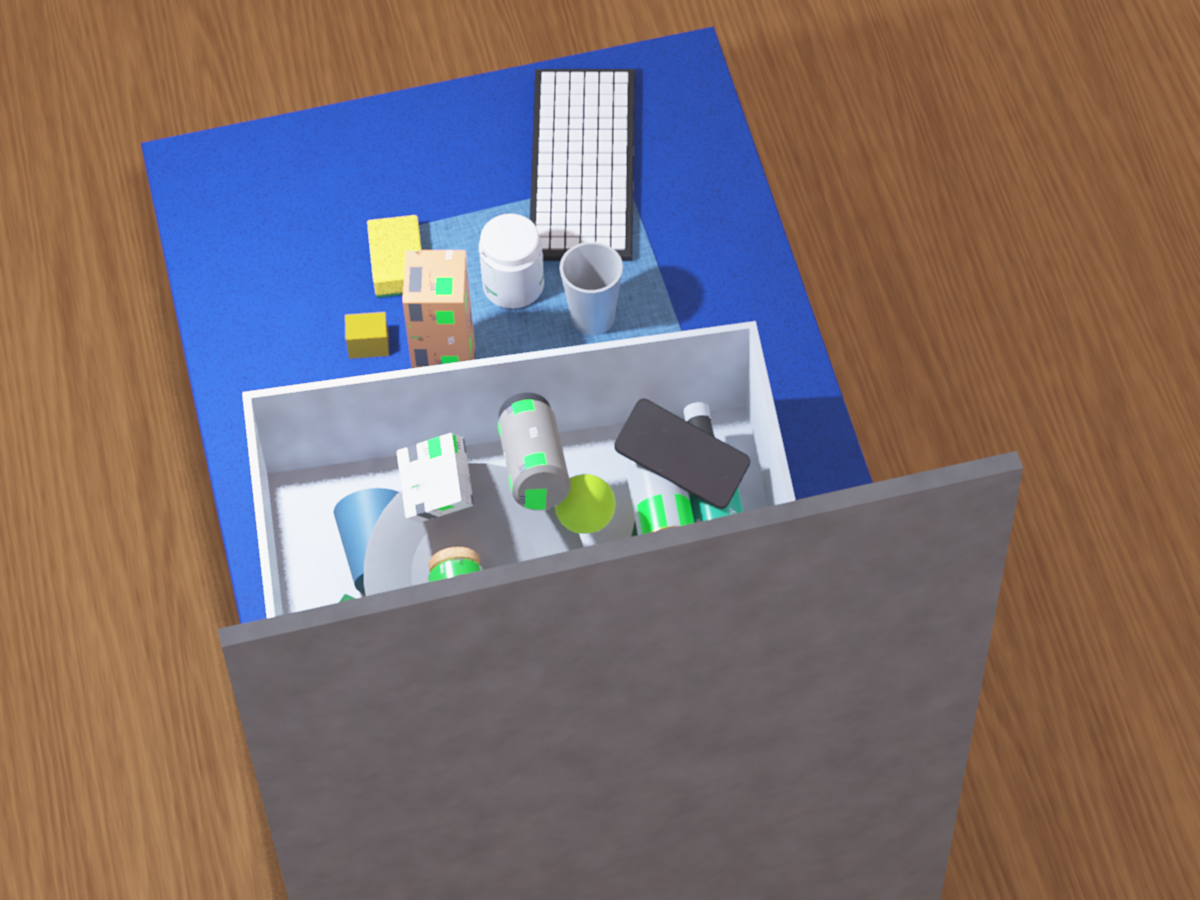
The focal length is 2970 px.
[request] Find the distance between the keyboard at pixel 583,159 and the camera.
A) 1312 cm
B) 379 cm
C) 2441 cm
D) 705 cm
[reply] B) 379 cm
[request] how far away is the point at 957,793 from the camera in this shot
A) 348 cm
B) 655 cm
[reply] A) 348 cm
[request] Determine whether the phone at pixel 682,453 is positioned at a distance of less than 800 cm from the camera.
A) No
B) Yes
[reply] B) Yes
[request] What's the camera depth reading for the jar at pixel 533,452?
A) 634 cm
B) 175 cm
C) 333 cm
D) 1205 cm
[reply] C) 333 cm
[request] I'm trying to tell which is farther from the camera, the point at 1070,773 or the box at pixel 435,478.
A) the box at pixel 435,478
B) the point at 1070,773
[reply] B) the point at 1070,773
[request] How far does the camera sit from the point at 568,130?
A) 381 cm
B) 187 cm
[reply] A) 381 cm
[request] From this vantage point, how far off is the point at 269,604?
A) 327 cm
B) 149 cm
C) 717 cm
[reply] A) 327 cm
[request] Tell me how far it is between the point at 559,227 and the point at 568,130.
A) 74 cm
B) 16 cm
C) 34 cm
D) 7 cm
[reply] B) 16 cm
